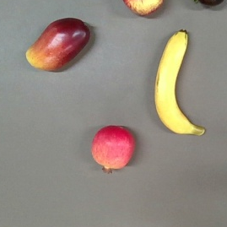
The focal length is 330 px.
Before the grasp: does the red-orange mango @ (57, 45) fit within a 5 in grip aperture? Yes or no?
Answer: yes
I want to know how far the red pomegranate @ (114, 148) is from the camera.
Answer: 22.6 in
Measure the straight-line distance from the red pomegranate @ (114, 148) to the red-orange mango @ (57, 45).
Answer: 7.9 in
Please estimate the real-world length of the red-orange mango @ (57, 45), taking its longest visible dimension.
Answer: 4.5 in
